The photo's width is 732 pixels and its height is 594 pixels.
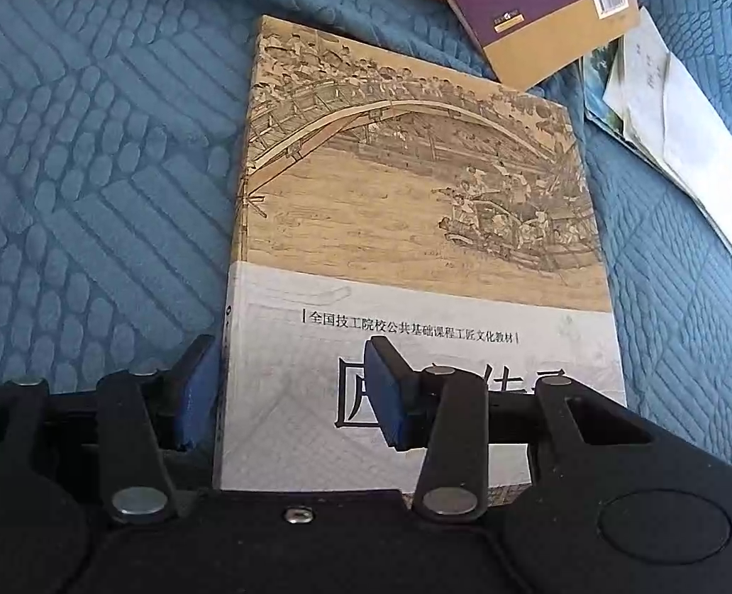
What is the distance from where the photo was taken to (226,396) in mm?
163

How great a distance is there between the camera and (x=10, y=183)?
0.516ft

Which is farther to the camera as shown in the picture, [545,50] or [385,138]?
[545,50]

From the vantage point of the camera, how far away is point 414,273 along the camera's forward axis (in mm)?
210

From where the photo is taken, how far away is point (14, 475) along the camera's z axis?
0.06 metres

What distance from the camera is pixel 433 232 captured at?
0.22 metres

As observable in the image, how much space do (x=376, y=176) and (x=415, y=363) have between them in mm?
80

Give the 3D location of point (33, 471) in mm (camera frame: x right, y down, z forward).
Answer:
(-46, 27, 62)

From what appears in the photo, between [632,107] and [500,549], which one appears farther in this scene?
[632,107]

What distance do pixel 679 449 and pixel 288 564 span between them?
0.06 m

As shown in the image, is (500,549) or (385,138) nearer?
(500,549)

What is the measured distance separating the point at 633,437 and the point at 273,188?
0.15 meters

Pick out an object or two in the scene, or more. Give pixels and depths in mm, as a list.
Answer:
- tan book [413, 226]: 217 mm

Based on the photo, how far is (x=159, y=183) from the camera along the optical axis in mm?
184

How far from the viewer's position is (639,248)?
30.2 centimetres

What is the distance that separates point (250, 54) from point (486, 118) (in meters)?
0.12

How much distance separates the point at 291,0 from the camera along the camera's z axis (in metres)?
0.23

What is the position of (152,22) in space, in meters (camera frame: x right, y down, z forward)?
(-0.096, -0.124, 0.204)
